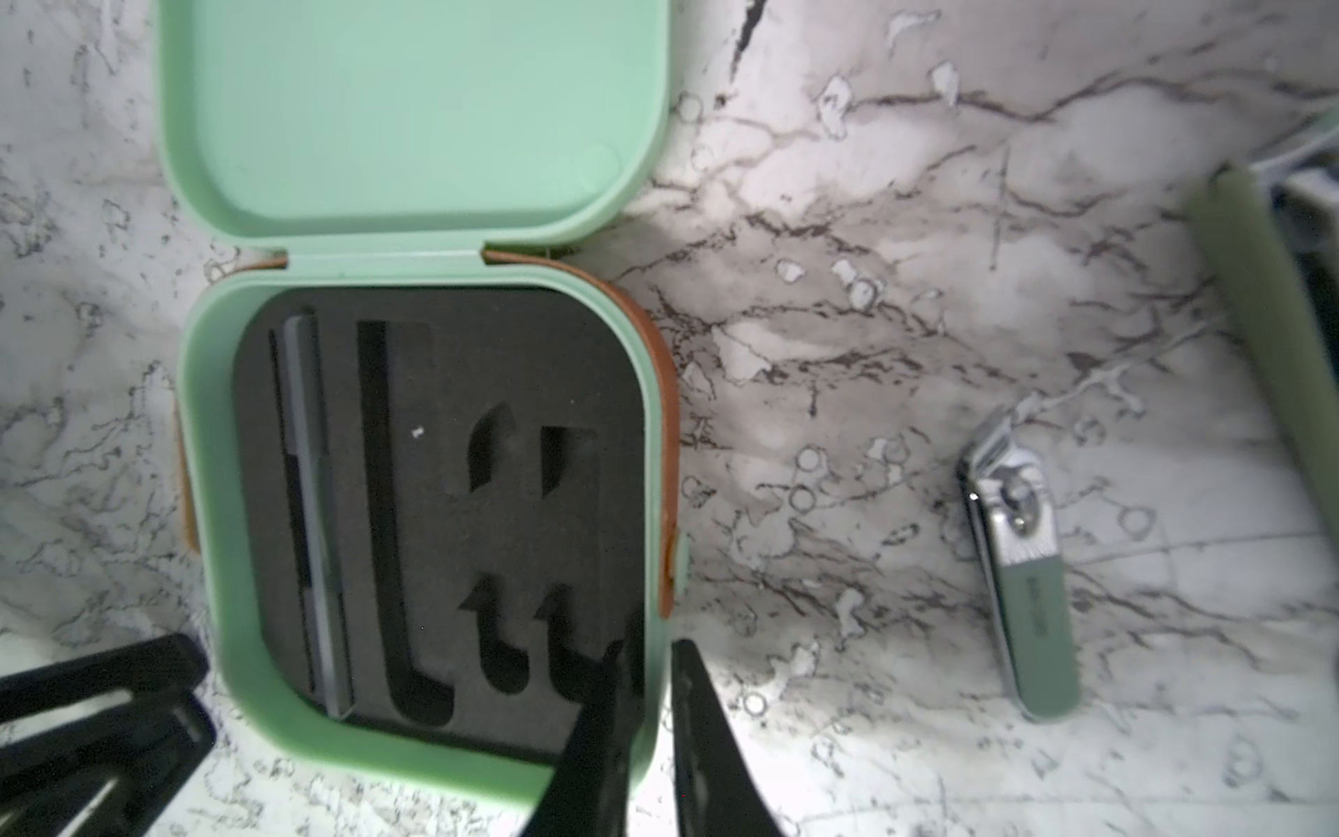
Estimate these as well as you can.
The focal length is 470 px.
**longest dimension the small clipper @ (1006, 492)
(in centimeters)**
5.7 centimeters

